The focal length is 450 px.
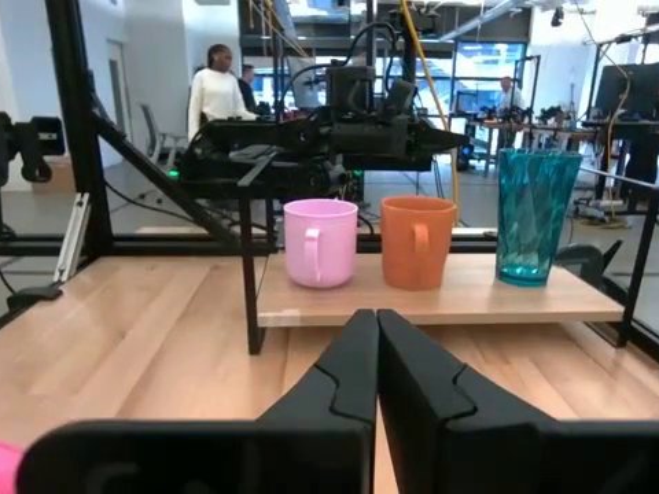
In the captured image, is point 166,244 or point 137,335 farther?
point 166,244

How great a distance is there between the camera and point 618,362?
45.7 cm

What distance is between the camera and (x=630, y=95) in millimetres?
4272

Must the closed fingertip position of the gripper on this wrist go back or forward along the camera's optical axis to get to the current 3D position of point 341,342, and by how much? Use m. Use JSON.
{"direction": "back", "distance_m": 0.024}

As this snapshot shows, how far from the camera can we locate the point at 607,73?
4.355 m

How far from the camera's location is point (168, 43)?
5133 millimetres

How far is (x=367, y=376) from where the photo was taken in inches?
2.78

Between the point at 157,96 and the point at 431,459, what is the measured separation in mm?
5856

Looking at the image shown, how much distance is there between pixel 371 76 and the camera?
659 millimetres

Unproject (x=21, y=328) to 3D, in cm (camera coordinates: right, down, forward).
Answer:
(-35.8, 9.5, 52.2)

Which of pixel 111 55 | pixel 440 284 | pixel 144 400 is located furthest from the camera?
pixel 111 55

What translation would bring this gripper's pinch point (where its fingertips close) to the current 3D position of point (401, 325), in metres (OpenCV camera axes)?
(0.003, -0.003, -0.014)

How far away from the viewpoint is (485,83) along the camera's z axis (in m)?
4.958

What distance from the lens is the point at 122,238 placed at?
79.3 cm

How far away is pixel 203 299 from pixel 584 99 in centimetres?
533.9

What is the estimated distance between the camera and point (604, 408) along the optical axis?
0.389 metres

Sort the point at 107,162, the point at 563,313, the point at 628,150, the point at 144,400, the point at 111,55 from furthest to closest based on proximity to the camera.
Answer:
the point at 111,55 > the point at 628,150 > the point at 107,162 > the point at 563,313 > the point at 144,400

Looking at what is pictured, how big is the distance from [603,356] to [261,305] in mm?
373

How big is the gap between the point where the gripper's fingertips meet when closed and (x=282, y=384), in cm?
34.0

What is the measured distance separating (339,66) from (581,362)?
500 millimetres

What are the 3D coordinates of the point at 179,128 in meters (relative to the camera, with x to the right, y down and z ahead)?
(-1.783, -1.409, 5.342)

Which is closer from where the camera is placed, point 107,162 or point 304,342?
point 304,342

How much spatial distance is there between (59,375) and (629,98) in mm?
5245

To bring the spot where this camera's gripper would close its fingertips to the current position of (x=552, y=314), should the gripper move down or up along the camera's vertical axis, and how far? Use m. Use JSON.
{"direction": "down", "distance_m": 0.054}

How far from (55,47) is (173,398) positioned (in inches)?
21.94

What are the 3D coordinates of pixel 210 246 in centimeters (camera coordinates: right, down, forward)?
(-20.3, -0.1, 77.0)

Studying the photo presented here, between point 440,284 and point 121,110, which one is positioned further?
point 121,110
